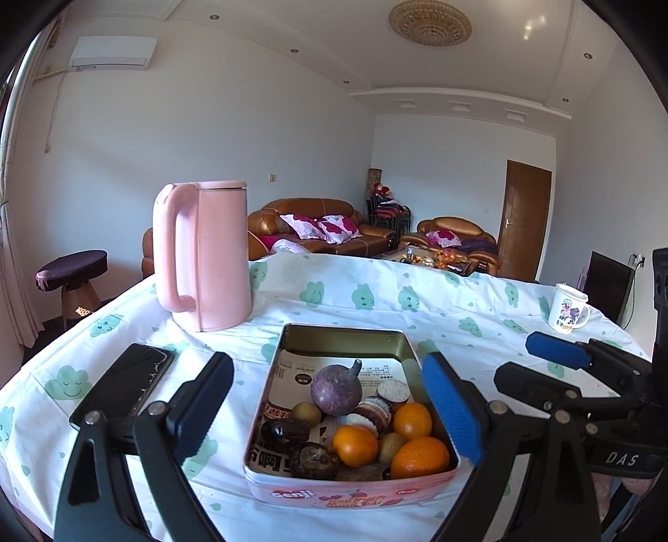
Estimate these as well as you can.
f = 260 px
Swiping on a touchscreen showing this image from the purple round fruit at x=336, y=394 straight over to the black phone, would the swipe go right or left?
Left
Put a dot at the midpoint of the purple round fruit at x=336, y=394 and the black phone: is the black phone to the dot's left or right?
Left
Which would a lidar pulse from the camera bounce back from later: the black phone or the pink kettle?
The pink kettle
Does the black phone fail to be nearer the camera than the pink kettle?
No
Comparing the purple round fruit at x=336, y=394 with the pink kettle, is it an error to call the purple round fruit at x=336, y=394 the larger one?
Yes
